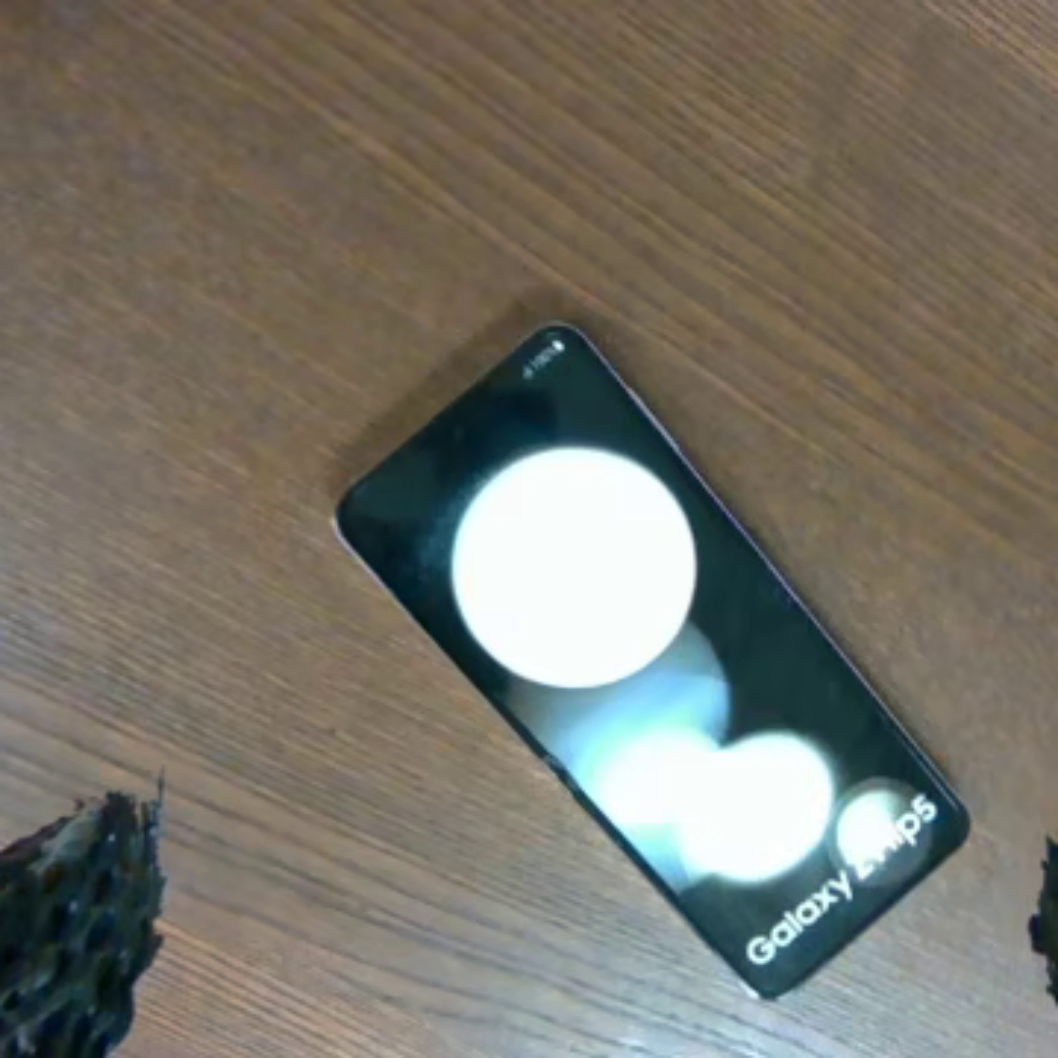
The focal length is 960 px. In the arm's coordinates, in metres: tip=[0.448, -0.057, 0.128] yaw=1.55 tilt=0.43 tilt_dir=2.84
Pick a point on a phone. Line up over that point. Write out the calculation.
Phone: pixel (548, 539)
Going straight down, the gripper lands at: (543, 648)
Gap right in the image ≈ 0.001 m
Gap up in the image ≈ 0.025 m
Image right, in the arm's axes = (cos(yaw), sin(yaw)) = (cos(1.55), sin(1.55)) = (0.021, 1.000)
Image up, in the arm's axes = (-sin(yaw), cos(yaw)) = (-1.000, 0.021)
Move = gap right × image right + gap up × image up = 0.001 × (0.021, 1.000) + 0.025 × (-1.000, 0.021) = (-0.025, 0.002) m
Target = tip + move = (0.448, -0.057) + (-0.025, 0.002) = (0.423, -0.055) m
Distance to move = √((-0.025)² + 0.002²) = 0.025 m
Lined up already (within 0.02 m)? 0.025 ≥ 0.02, so no
